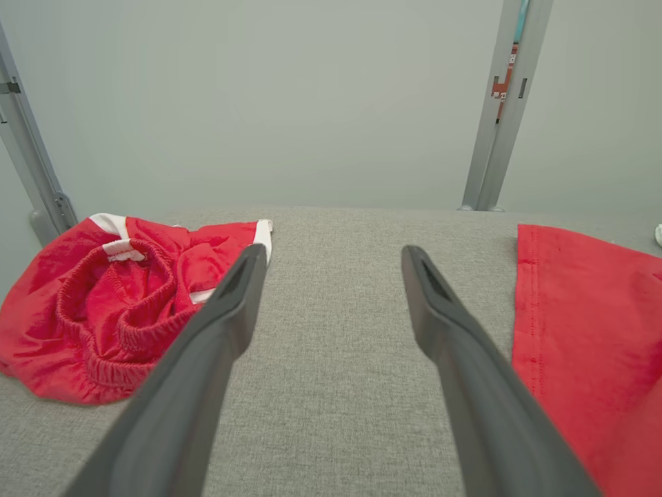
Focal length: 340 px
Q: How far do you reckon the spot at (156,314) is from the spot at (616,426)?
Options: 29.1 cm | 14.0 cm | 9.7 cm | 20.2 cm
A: 29.1 cm
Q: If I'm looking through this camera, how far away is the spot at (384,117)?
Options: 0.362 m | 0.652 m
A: 0.652 m
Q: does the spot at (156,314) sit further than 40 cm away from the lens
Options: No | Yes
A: No
